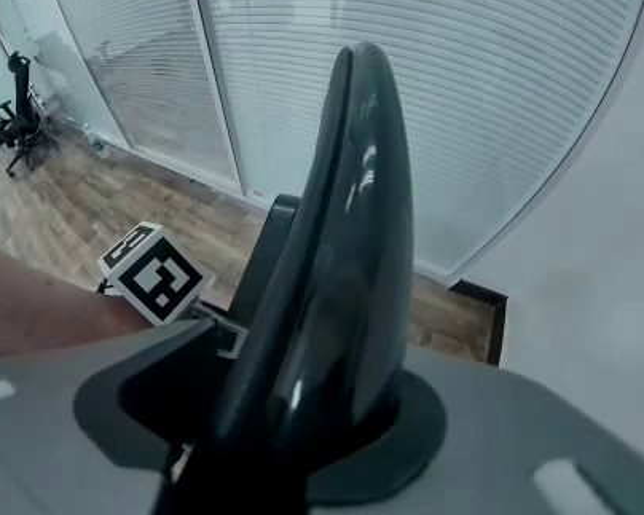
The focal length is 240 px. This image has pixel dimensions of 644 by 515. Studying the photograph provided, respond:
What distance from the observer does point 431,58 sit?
0.453m

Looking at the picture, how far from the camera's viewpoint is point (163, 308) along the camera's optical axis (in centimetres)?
17.5

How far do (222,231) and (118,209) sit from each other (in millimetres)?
779

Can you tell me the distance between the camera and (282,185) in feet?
3.518

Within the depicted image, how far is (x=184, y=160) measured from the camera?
4.098ft

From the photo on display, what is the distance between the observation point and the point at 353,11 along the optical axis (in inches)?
15.85

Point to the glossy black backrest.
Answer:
(346, 214)

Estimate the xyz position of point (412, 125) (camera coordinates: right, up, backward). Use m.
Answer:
(0.275, 0.363, -0.626)

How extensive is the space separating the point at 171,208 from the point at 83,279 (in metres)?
0.671

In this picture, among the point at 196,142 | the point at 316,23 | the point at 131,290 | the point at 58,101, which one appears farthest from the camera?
the point at 58,101

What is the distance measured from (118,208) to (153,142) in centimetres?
50.6

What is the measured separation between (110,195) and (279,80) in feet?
4.798

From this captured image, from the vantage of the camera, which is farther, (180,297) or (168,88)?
(168,88)

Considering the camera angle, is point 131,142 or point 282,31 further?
point 131,142

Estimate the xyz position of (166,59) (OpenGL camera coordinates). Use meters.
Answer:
(-0.616, 0.807, -0.638)

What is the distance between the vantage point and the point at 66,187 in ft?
3.926

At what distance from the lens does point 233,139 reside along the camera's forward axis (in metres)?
0.909

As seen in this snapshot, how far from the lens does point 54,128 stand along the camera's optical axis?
5.015 ft
